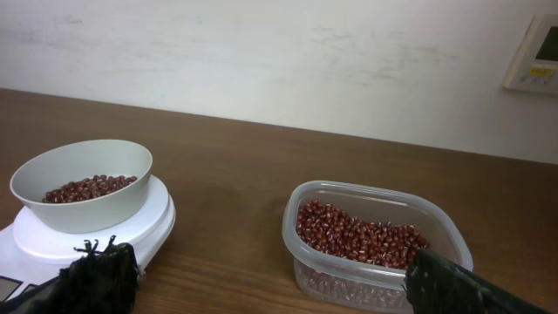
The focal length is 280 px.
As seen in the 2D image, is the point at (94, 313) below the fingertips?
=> yes
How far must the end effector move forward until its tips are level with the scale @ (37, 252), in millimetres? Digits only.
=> 119
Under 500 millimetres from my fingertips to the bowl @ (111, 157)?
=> yes
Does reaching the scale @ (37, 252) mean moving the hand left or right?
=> left
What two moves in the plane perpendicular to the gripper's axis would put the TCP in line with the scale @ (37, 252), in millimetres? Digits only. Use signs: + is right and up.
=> -215, -111
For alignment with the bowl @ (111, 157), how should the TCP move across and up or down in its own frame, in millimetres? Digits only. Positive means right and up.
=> -198, -68
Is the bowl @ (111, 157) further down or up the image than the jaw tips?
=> up
